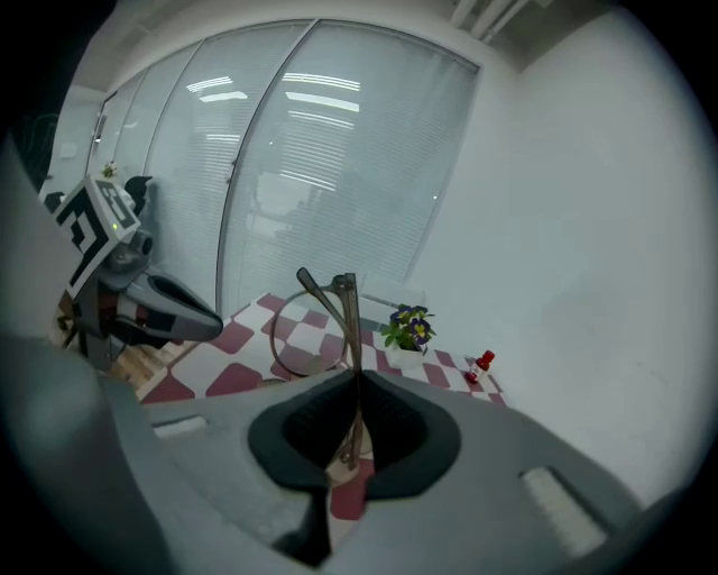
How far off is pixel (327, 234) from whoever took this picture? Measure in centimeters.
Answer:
81.9 centimeters
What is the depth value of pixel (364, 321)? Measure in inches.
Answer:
38.3 inches
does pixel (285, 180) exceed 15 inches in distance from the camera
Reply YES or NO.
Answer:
YES
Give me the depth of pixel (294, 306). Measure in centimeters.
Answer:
47.1 centimeters
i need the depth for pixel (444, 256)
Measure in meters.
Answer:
0.817 meters
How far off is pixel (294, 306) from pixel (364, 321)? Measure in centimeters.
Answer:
56.5 centimeters
